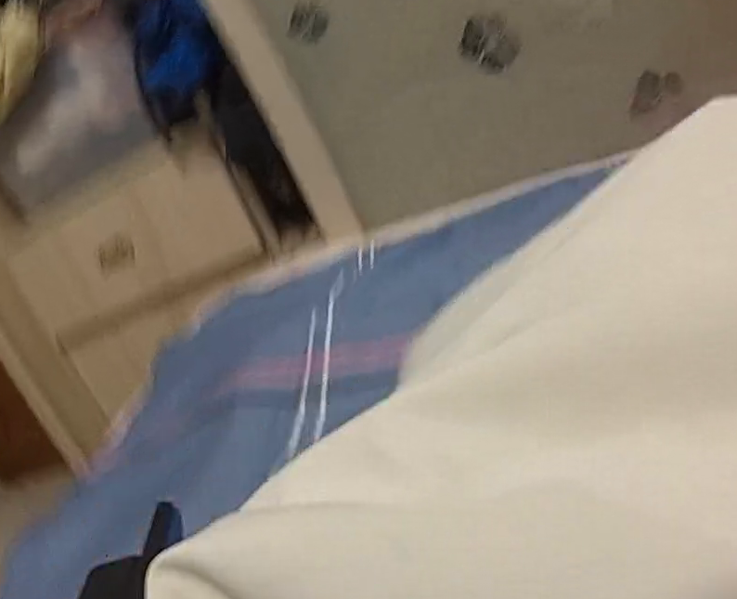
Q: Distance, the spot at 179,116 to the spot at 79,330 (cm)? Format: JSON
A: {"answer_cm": 43.4}
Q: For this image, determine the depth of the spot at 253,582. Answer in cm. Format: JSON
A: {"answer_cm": 7.2}
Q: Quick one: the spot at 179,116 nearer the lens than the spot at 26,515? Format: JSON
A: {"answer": true}
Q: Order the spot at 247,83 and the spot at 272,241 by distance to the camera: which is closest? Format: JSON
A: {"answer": "spot at 247,83"}
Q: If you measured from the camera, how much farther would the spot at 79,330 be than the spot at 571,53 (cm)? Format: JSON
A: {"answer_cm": 22.3}
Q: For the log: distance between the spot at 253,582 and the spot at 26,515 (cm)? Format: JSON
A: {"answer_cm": 170.1}
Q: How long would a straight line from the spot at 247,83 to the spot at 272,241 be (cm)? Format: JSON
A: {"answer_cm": 25.4}
